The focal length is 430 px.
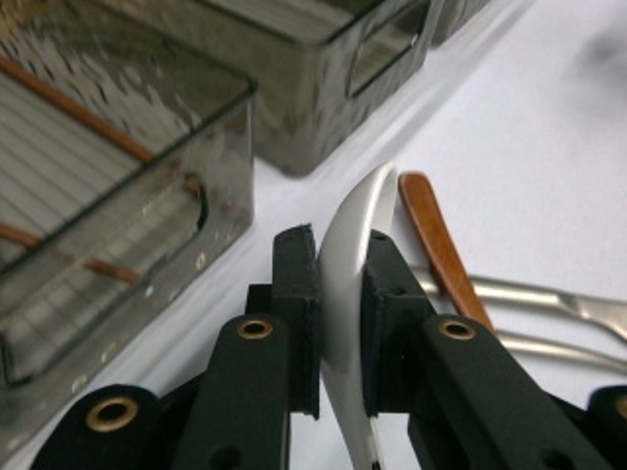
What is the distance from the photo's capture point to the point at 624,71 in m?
0.322

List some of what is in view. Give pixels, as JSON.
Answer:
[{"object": "white spoon", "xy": [351, 265]}]

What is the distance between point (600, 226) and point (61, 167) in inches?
11.17

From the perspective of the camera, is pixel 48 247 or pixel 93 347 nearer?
pixel 48 247

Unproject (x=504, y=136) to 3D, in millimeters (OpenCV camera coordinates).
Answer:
(116, -61, 265)

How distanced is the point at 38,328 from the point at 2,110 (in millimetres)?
147

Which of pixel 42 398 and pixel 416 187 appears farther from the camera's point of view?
pixel 416 187

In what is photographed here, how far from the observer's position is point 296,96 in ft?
0.612

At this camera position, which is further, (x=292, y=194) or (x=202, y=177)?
(x=292, y=194)

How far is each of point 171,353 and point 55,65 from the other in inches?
7.15

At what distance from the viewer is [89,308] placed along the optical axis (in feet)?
0.563

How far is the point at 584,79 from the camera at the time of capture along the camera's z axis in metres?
0.312

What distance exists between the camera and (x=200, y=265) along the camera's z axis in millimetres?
181

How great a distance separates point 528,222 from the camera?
0.226m

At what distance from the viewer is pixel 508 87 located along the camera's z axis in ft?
0.973

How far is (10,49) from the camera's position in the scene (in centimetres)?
25.2

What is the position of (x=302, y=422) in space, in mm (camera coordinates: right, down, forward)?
(-4, 69, 156)

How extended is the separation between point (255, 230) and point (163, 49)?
88mm
